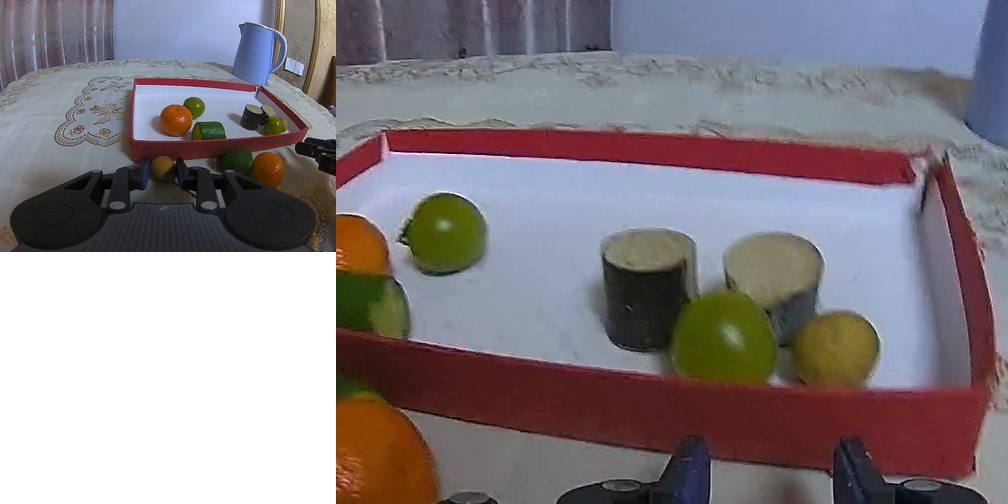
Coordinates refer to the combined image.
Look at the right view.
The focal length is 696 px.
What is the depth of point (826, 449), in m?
0.194
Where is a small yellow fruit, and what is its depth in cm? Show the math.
Position in the image: (836, 347)
Opposite edges: (789, 349), (879, 349)
Apparent size = 879 - 789 = 90 px
Real size ≈ 2.9 cm
Distance = focal length × real size / apparent size = 696 × 2.9 / 90 = 22.4 cm
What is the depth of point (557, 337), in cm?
25.3
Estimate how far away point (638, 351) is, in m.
0.248
